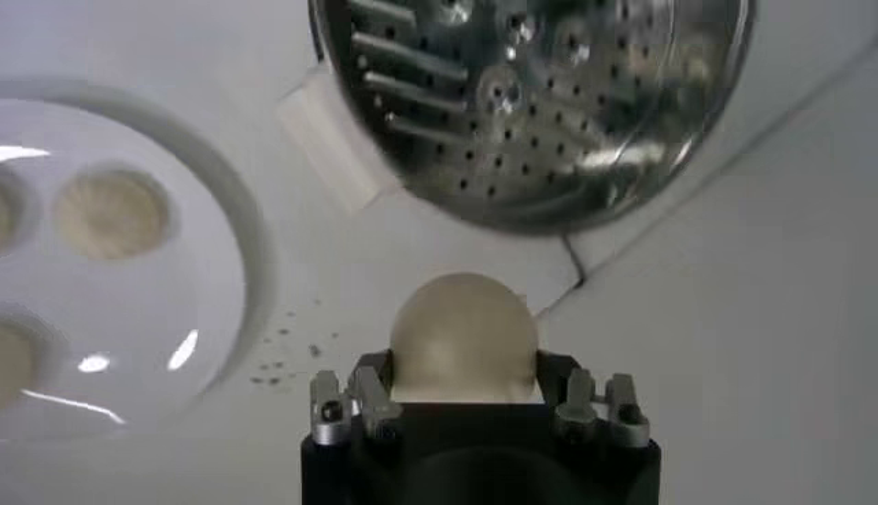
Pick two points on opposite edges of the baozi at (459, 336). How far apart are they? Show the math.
Physical size ≈ 7.5 cm
Edge pixels: (391, 336), (538, 338)
Size in pixels = √((538 - 391)² + (338 - 336)²) = 147 px
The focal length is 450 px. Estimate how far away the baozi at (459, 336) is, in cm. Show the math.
Depth = focal length · physical size / size in pixels = 450 · 7.5 / 147 = 23.0 cm
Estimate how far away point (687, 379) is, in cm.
68.7
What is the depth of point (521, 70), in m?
0.34
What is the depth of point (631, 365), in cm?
64.8
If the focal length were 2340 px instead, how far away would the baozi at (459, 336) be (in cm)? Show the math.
Depth = focal length · physical size / size in pixels = 2340 · 7.5 / 147 = 119.4 cm
